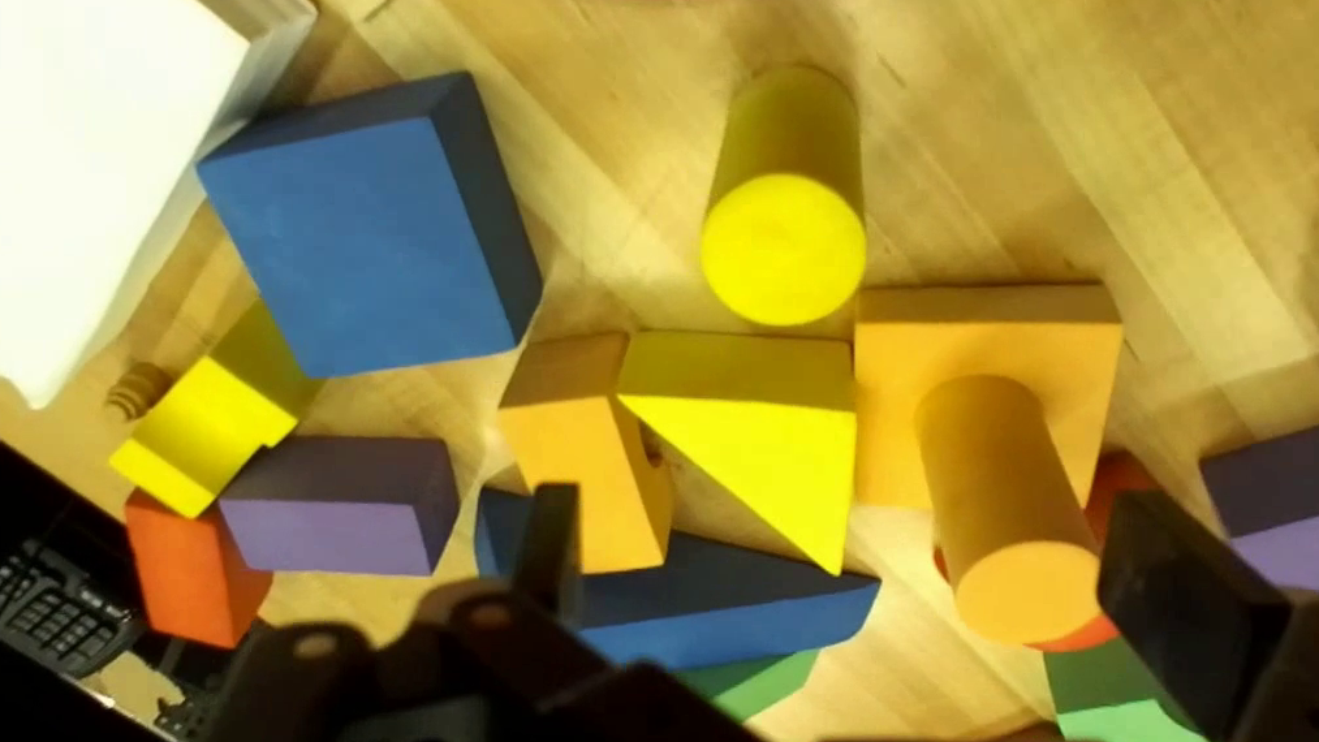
For the long blue block at pixel (735,629) to get to the blue square block at pixel (367,244), it must be dragged across the image to the left.
For the yellow cylinder at pixel (784,246) versus the purple block at pixel (337,536) in the camera frame, the vertical direction is up.
the yellow cylinder at pixel (784,246) is the destination; in depth from the camera, the long blue block at pixel (735,629) goes closer
the depth move for the long blue block at pixel (735,629) to reach the orange cylinder at pixel (1029,589), relative to the camera, is closer
Which way the blue square block at pixel (367,244) moves to reach the orange square block at pixel (891,400), left or right in the image: right.
